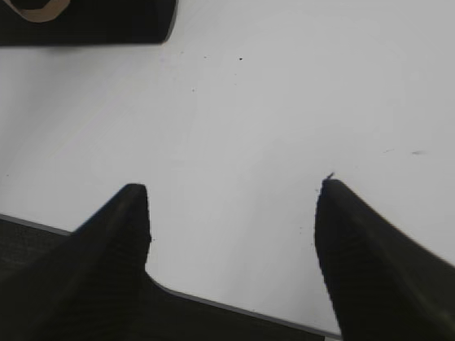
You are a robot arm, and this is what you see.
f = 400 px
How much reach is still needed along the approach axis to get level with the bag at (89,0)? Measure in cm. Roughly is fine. 37
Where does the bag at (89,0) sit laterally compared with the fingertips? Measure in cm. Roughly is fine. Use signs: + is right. -15
